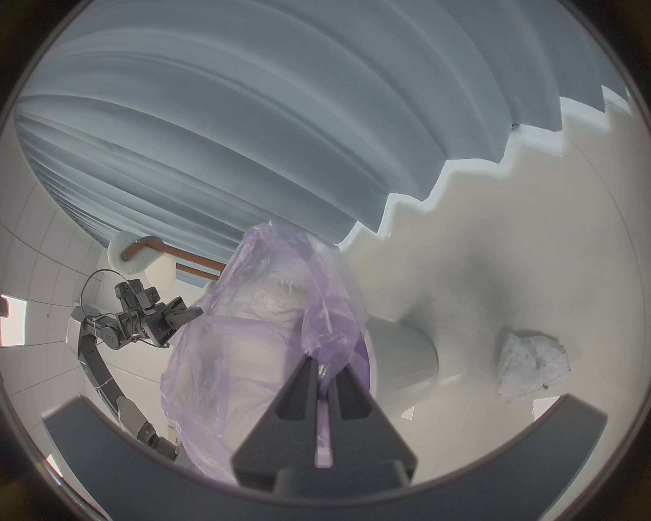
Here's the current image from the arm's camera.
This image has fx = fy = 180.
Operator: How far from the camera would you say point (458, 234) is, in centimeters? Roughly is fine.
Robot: 33 cm
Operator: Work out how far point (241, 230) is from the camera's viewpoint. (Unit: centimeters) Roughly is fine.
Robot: 70 cm
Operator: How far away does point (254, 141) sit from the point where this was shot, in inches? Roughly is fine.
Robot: 13 in
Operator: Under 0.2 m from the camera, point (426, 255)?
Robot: no
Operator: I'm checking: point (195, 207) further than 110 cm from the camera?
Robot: no
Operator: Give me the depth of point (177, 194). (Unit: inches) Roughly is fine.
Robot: 21 in
